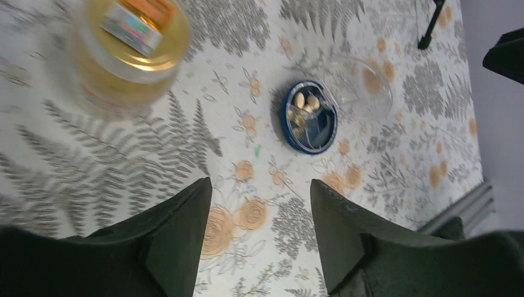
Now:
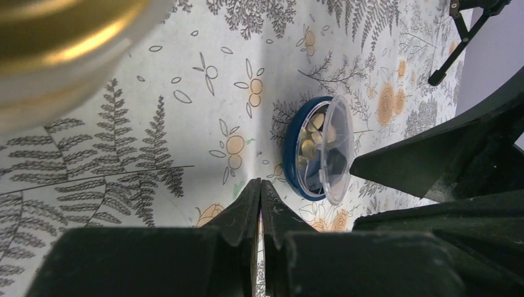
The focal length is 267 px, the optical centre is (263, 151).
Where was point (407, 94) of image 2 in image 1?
[395, 63]
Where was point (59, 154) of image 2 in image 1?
[156, 136]
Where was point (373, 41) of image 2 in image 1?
[343, 30]
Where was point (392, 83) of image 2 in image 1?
[374, 58]
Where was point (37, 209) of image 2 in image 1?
[151, 164]
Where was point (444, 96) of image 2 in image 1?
[445, 56]
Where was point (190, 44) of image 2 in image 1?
[207, 68]
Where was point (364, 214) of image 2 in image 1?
[379, 168]
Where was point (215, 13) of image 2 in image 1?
[218, 47]
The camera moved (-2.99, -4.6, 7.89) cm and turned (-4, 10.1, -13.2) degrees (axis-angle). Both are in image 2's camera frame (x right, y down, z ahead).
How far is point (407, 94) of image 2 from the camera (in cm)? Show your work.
Same point in image 1: (395, 63)
Lens distortion: small
With the camera's turn undone = (395, 63) rotated by (4, -10.1, 13.2) degrees = (360, 75)
Parallax in x = 360 - 407 = -47 px
Pixels from centre = 360 - 263 = 97 px
Depth = (focal length × move right - pixels from centre × move ahead) / parallax = (267 × (-2.99) - 97 × 7.89) / (-47) = (-798.33 - 765.33) / (-47) = -1563.66 / (-47) = 33.3 cm
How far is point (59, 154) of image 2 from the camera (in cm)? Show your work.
Same point in image 1: (156, 136)
Lens distortion: small
With the camera's turn undone = (156, 136) rotated by (4, -10.1, 13.2) degrees = (105, 83)
Parallax in y = 83 - 154 = -71 px
Pixels from centre = 83 - 151 = -68 px
Depth = (focal length × move down - pixels from centre × move ahead) / parallax = (267 × (-4.6) - (-68) × 7.89) / (-71) = (-1228.2 - (-536.52)) / (-71) = -691.68 / (-71) = 9.7 cm
